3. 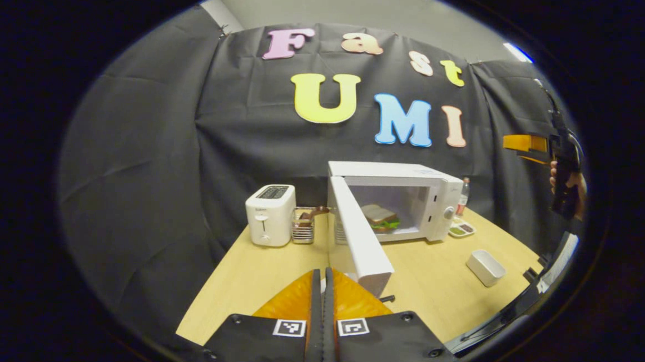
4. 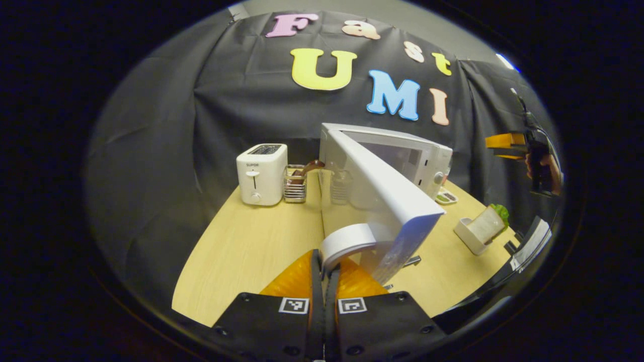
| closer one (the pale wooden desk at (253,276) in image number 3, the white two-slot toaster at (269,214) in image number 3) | The pale wooden desk |
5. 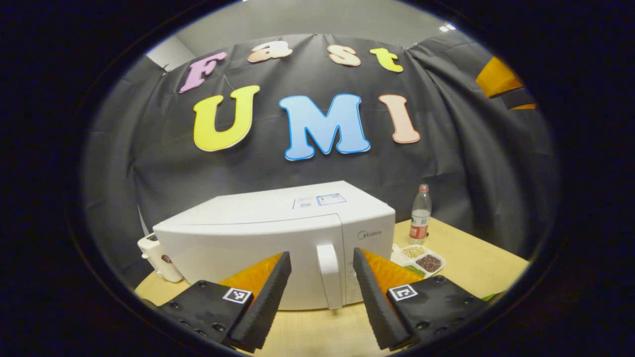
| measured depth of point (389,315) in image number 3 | 5.9 cm |
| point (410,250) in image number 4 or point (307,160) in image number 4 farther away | Point (307,160) in image number 4 |
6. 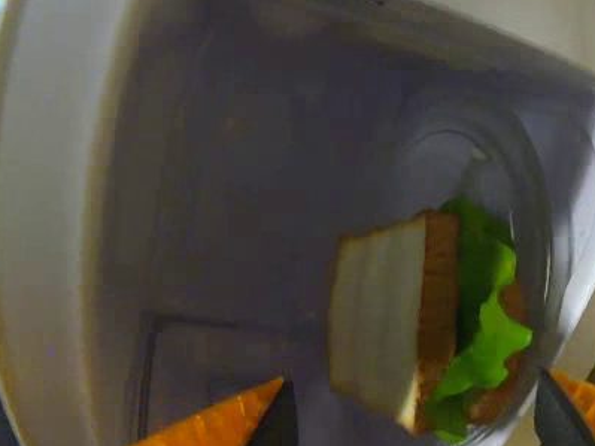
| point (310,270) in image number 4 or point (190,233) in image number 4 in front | Point (310,270) in image number 4 |
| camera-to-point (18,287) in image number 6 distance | 10.9 cm |
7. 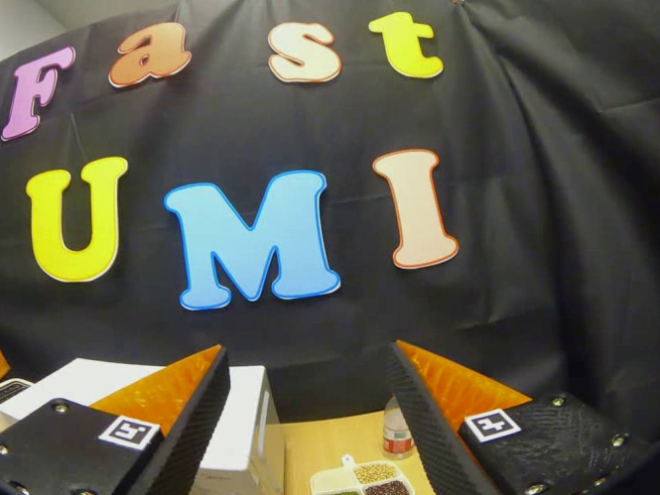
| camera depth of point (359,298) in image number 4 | 6.7 cm |
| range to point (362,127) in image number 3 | 82.9 cm |
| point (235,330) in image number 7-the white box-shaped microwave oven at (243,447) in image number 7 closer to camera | The white box-shaped microwave oven at (243,447) in image number 7 |
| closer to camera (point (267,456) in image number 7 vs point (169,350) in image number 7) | Point (267,456) in image number 7 |
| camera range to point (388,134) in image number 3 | 84.6 cm |
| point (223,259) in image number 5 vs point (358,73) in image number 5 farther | Point (358,73) in image number 5 |
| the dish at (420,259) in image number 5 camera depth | 32.8 cm |
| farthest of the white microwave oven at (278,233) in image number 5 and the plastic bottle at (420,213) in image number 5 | The plastic bottle |
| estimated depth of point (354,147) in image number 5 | 61.6 cm |
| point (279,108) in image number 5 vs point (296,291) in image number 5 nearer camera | Point (296,291) in image number 5 |
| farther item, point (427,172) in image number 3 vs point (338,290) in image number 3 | Point (427,172) in image number 3 |
